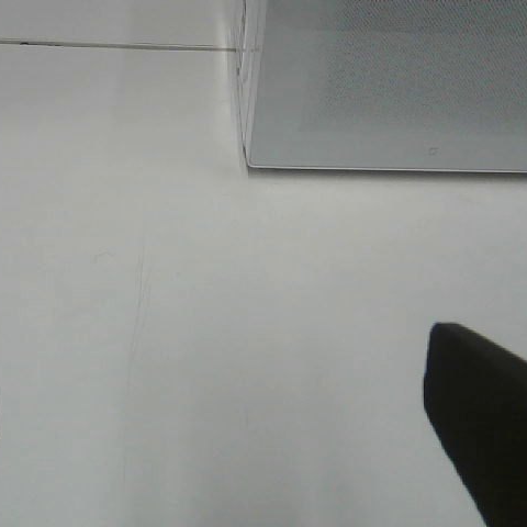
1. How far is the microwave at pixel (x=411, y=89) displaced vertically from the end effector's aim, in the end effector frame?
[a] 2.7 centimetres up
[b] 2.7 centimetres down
a
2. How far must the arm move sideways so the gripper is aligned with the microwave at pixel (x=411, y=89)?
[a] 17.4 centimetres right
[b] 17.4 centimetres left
a
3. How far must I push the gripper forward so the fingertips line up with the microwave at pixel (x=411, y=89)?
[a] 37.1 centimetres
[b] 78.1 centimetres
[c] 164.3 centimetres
a
